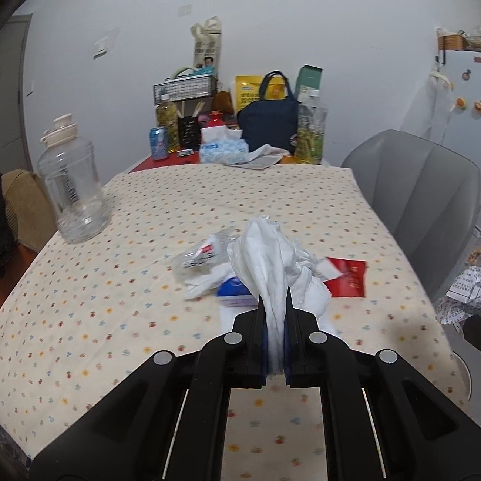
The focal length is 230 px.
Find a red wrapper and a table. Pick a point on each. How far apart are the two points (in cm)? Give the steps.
Red wrapper: at (346, 281), depth ≈ 25.7 cm
Table: at (132, 281), depth ≈ 25.2 cm
Gap in the image plane ≈ 27.0 cm
Depth gap = 25.7 - 25.2 = 0.5 cm
Distance = √(gap in the image plane² + depth gap²) = √(27.0² + 0.5²) = 27.0 cm
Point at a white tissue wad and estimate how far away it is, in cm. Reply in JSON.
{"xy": [274, 266], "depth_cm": 10.7}
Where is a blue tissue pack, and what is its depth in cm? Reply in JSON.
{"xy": [235, 292], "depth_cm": 22.2}
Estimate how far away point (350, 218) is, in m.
0.40
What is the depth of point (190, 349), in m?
0.19
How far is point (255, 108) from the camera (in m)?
0.64
